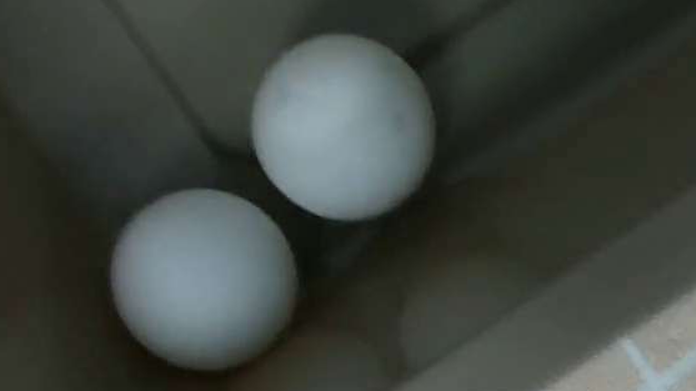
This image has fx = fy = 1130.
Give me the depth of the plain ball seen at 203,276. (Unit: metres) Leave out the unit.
0.24
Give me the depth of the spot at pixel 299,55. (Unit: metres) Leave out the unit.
0.25
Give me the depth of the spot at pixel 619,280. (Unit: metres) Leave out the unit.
0.18
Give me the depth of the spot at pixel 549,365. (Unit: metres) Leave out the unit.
0.19
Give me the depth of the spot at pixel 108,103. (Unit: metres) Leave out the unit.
0.28
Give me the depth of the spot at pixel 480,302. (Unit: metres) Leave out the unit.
0.20
